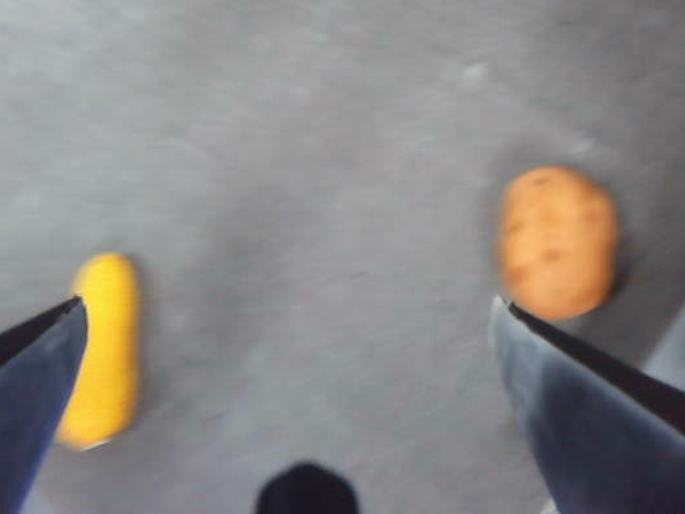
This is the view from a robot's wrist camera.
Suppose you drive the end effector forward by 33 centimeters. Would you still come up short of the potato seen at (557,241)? No.
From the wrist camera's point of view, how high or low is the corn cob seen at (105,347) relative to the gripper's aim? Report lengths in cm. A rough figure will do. Down by 17 centimeters.
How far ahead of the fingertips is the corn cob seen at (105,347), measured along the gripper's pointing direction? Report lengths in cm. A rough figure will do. 23 centimeters.
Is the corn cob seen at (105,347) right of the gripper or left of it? Left.
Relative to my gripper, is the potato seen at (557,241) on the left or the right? Right.
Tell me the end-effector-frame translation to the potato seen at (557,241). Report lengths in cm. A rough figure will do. Right by 15 centimeters / down by 7 centimeters / forward by 19 centimeters.
